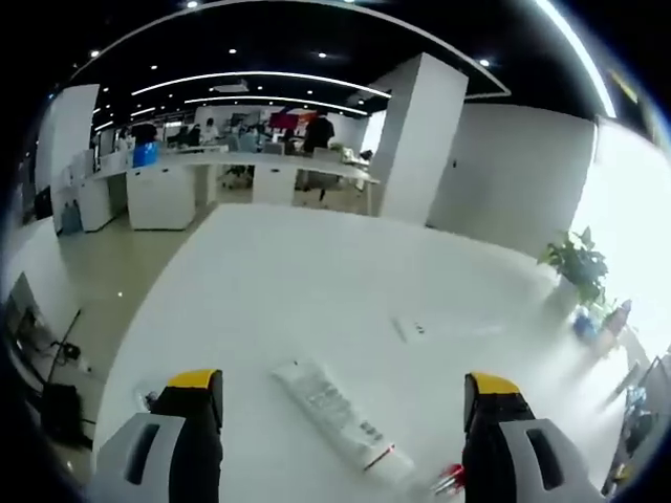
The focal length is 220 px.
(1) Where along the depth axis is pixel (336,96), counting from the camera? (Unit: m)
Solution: Its depth is about 4.429 meters.
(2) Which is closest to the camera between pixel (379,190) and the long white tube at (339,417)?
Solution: The long white tube at (339,417) is nearer the lens.
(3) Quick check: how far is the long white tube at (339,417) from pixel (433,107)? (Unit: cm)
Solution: Around 273.9 centimeters.
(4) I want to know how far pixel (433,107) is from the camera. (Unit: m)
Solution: 1.797 meters, roughly.
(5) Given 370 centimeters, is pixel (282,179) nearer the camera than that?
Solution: yes
